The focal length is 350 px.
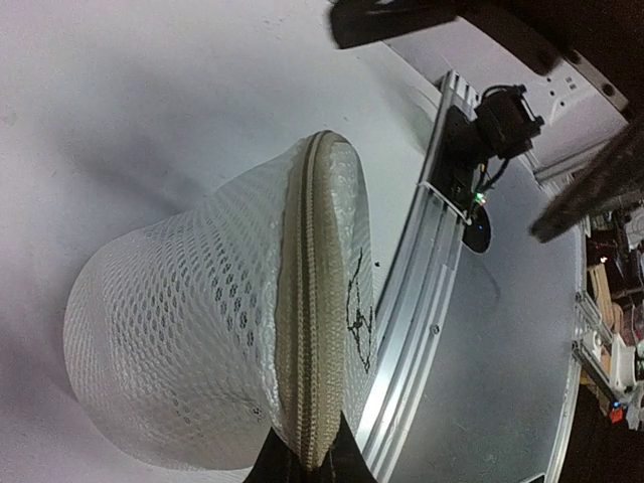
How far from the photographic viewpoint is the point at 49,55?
257 millimetres

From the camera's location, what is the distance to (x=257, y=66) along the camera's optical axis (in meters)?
0.38

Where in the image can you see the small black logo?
(356, 303)

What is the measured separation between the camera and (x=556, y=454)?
0.46 meters

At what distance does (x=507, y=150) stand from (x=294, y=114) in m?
0.28

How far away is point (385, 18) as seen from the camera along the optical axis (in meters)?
0.11

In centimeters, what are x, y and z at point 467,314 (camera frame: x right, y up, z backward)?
(20.2, -10.2, -41.4)

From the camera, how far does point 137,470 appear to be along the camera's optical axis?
0.21 m

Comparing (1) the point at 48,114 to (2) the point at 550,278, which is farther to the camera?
(2) the point at 550,278

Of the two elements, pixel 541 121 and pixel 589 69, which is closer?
pixel 589 69

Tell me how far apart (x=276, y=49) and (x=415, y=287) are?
343mm

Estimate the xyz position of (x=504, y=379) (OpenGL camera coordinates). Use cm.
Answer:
(28.2, -21.2, -42.4)

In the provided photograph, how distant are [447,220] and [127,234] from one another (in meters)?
0.38

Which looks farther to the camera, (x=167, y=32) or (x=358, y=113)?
(x=358, y=113)

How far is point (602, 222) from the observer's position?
6.679ft

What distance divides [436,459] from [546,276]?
0.42m

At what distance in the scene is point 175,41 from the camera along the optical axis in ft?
1.09

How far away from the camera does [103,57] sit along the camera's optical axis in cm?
28.8
